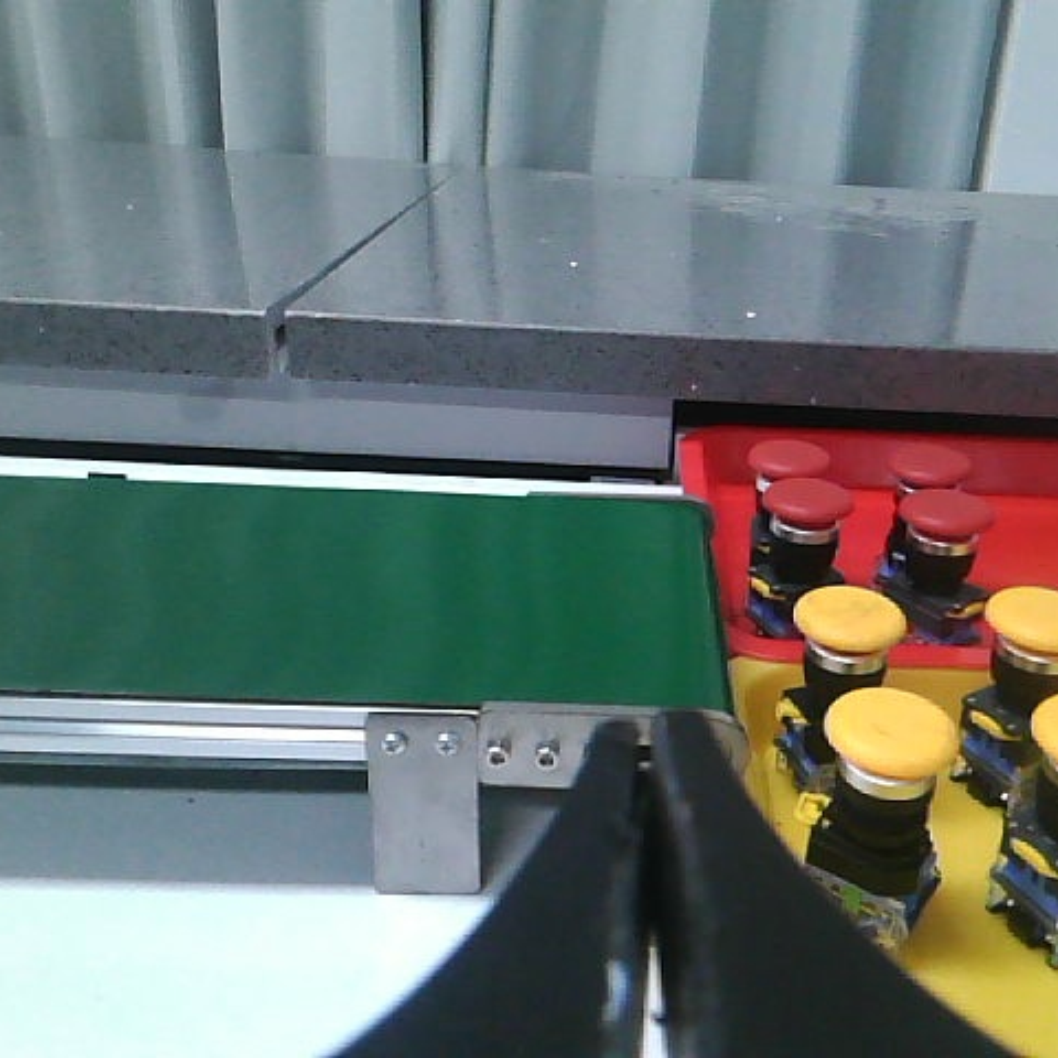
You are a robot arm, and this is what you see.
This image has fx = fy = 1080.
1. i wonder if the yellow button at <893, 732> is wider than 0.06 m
No.
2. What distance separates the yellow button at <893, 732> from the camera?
Approximately 312 mm.
